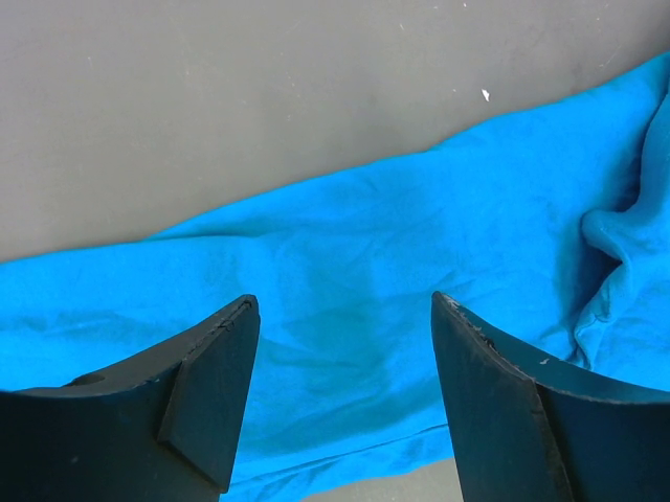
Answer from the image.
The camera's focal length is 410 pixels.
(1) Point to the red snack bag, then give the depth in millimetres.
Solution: Not visible
(2) Find the depth of the spot at (157, 279). In millimetres, please. Just the number.
Solution: 208
(3) What's the range from the camera to the spot at (560, 323), in millimetres? Just the number.
Solution: 199
(4) Find a teal-blue t-shirt and give the pixel.
Solution: (440, 231)
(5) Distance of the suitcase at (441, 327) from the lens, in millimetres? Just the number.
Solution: Suitcase not visible
